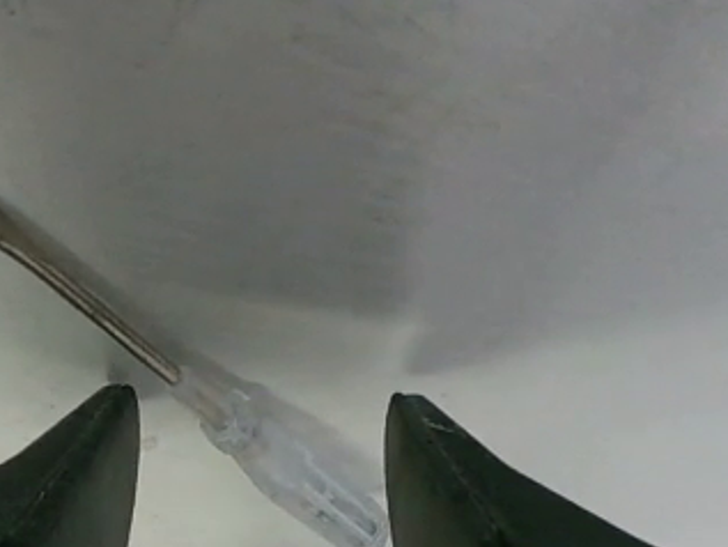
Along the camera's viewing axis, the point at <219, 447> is 6.3 inches out.
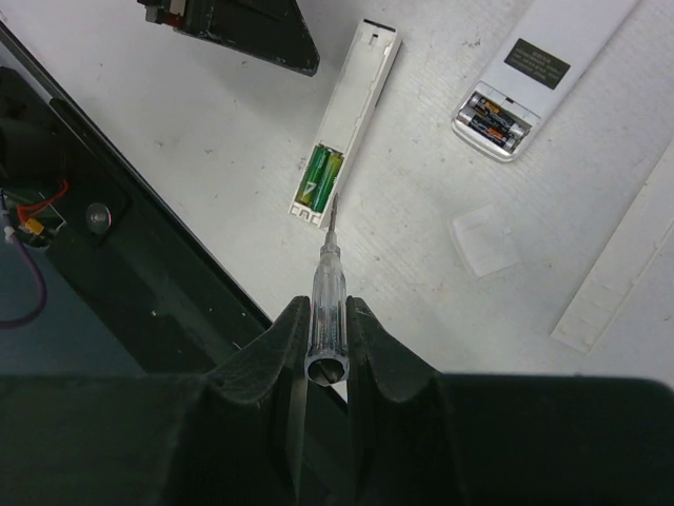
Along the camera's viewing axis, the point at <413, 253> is 12.5 inches out.
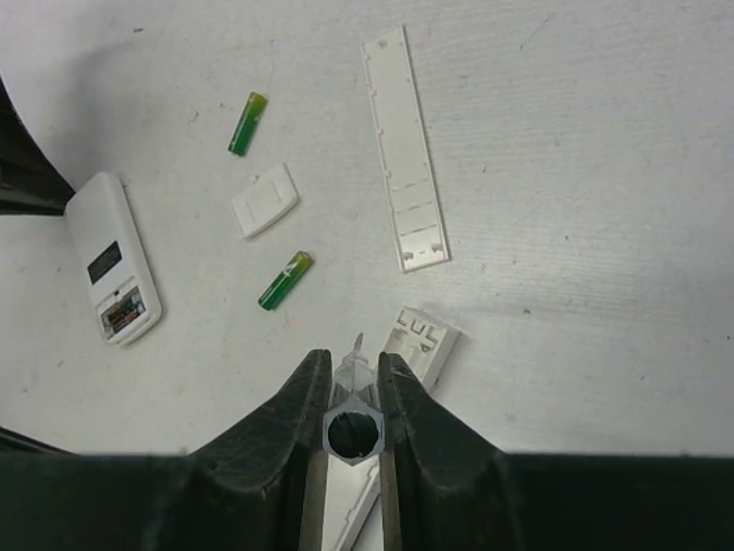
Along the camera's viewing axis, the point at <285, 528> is 2.2 inches out.
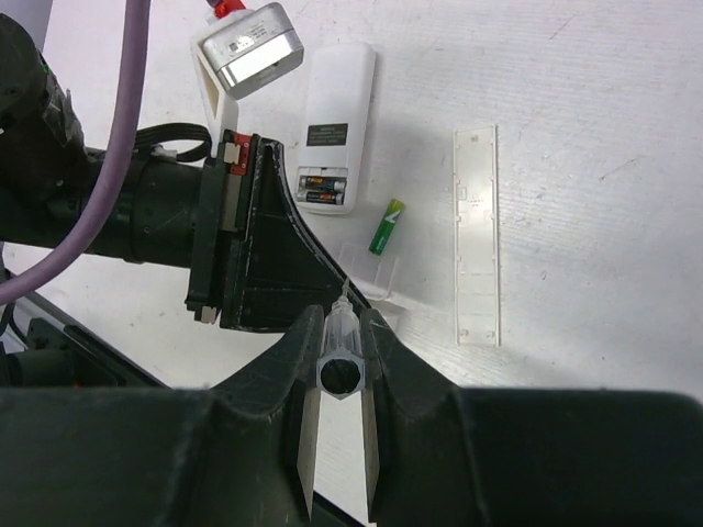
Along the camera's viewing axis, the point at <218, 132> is 7.9 inches out.
